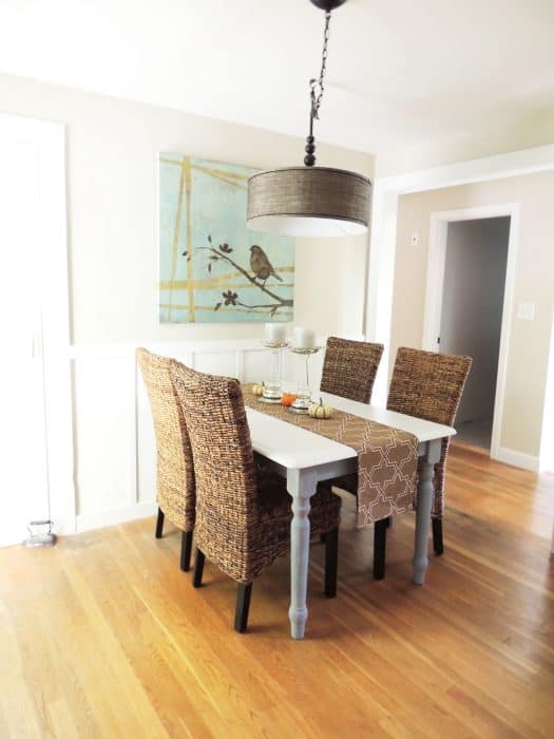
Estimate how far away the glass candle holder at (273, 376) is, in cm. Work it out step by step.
Endpoints: (277, 342), (271, 402)
Physical size ≈ 31.8 cm
Apparent size = sqrt((277 - 271)^2 + (402 - 342)^2) = 60 px
Focal length ≈ 530 px
Distance from the camera = focal length * physical size / apparent size = 530 * 31.8 / 60 = 280.9 cm
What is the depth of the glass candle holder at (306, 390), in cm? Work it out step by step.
Endpoints: (306, 349), (305, 412)
Physical size ≈ 31.3 cm
Apparent size = sqrt((306 - 305)^2 + (412 - 349)^2) = 63 px
Distance from the camera = focal length * physical size / apparent size = 530 * 31.3 / 63 = 263.3 cm
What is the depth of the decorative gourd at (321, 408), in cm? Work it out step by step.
Endpoints: (307, 411), (332, 411)
Physical size ≈ 11.7 cm
Apparent size = 332 - 307 = 25 px
Distance from the camera = focal length * physical size / apparent size = 530 * 11.7 / 25 = 248.0 cm
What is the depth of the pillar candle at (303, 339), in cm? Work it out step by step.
Endpoints: (291, 338), (315, 338)
Physical size ≈ 11.5 cm
Apparent size = 315 - 291 = 24 px
Distance from the camera = focal length * physical size / apparent size = 530 * 11.5 / 24 = 254.0 cm
